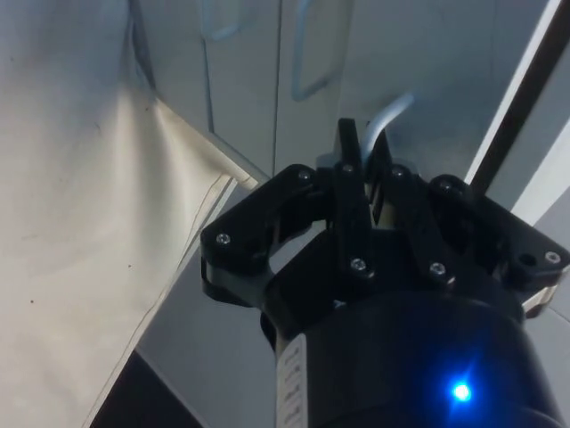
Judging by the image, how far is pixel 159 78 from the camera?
0.488 meters

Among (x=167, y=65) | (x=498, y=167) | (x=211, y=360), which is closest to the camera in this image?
(x=498, y=167)

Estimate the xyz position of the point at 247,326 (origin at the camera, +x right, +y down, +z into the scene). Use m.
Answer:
(-0.107, 0.275, 1.445)

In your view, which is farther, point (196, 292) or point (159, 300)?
point (196, 292)

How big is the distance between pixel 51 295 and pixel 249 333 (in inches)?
34.38

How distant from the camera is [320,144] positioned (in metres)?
0.366

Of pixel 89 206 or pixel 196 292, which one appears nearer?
pixel 89 206

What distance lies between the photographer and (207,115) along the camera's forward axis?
0.461 metres

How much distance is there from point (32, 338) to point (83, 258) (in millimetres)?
118

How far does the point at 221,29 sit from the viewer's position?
36.9 centimetres

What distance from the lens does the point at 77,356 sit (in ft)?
2.371

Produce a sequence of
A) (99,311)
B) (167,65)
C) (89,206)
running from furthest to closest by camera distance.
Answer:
1. (99,311)
2. (89,206)
3. (167,65)

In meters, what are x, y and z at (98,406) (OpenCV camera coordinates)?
(-0.296, 0.286, 0.857)

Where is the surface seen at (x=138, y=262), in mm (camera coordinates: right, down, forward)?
(-189, 49, 690)

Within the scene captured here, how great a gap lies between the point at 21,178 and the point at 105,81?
112mm

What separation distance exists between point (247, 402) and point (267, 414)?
0.217ft

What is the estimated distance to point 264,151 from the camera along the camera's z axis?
16.82 inches

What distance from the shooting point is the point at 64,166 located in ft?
1.634

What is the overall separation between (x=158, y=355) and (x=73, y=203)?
3.752ft

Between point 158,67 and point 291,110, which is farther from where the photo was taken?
point 158,67

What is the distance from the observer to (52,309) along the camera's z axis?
0.624 meters

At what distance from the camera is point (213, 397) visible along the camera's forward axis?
1497 millimetres

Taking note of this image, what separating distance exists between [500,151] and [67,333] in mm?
584
